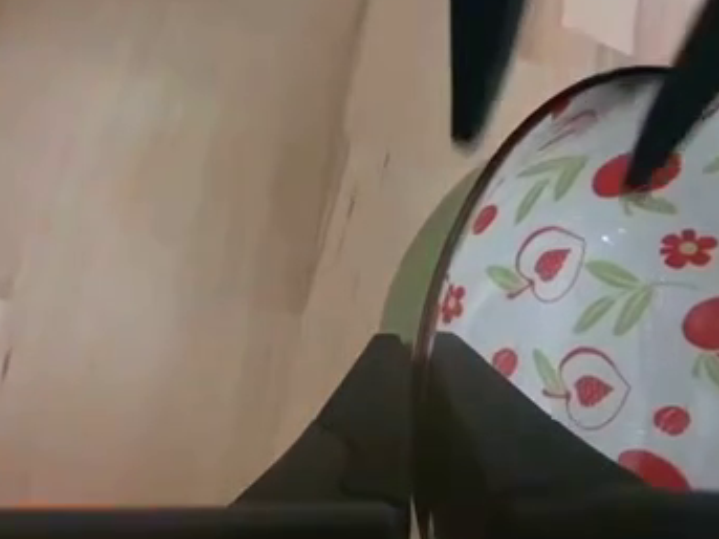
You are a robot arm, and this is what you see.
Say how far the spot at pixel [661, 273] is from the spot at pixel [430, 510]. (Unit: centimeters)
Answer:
10.9 cm
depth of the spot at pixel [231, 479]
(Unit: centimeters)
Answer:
22.4 cm
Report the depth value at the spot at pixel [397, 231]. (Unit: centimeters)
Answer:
26.5 cm
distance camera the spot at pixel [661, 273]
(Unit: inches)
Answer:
6.7 in
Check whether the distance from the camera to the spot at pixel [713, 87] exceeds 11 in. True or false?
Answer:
false
